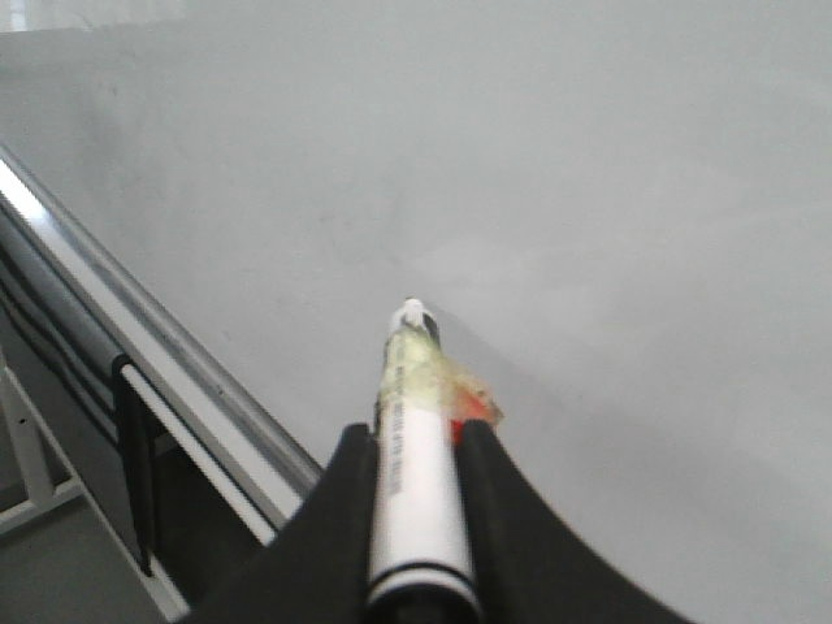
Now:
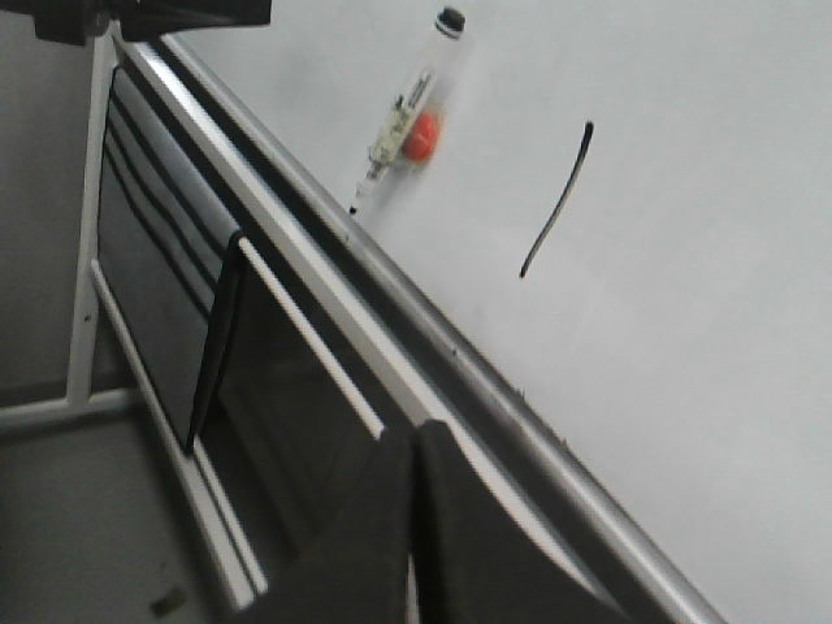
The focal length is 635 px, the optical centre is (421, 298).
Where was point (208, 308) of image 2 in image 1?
[115, 439]
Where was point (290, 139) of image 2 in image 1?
[131, 265]
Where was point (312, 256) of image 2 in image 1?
[194, 398]
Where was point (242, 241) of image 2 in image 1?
[126, 369]
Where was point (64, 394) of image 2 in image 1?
[26, 498]
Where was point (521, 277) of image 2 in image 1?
hidden
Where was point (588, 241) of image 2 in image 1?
hidden
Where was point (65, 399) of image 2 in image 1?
[29, 501]
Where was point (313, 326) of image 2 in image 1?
[222, 469]
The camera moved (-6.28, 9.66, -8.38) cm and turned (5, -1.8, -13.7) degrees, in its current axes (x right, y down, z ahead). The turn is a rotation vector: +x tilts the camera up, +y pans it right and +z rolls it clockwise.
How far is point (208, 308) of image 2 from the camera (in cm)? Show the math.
Match in image 1: (115, 439)
Lens distortion: small
Corrected for the turn = (115, 439) rotated by (-5, 1.8, 13.7) degrees = (103, 420)
Parallax in y = 420 − 308 = 112 px
Pixels from centre = 420 − 298 = 122 px
Depth = (focal length × move down − pixels from centre × move ahead) / parallax = (635 × 9.66 − 122 × (-8.38)) / 112 = (6134.1 − (-1022.36)) / 112 = 7156.46 / 112 = 63.9 cm
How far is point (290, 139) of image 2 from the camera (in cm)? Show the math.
Match in image 1: (131, 265)
Lens distortion: small
Corrected for the turn = (131, 265) rotated by (-5, 1.8, 13.7) degrees = (165, 256)
Parallax in x = 165 − 290 = -125 px
Pixels from centre = 165 − 421 = -256 px
Depth = (focal length × move right − pixels from centre × move ahead) / parallax = (635 × (-6.28) − (-256) × (-8.38)) / (-125) = (-3987.8 − 2145.28) / (-125) = -6133.08 / (-125) = 49.1 cm
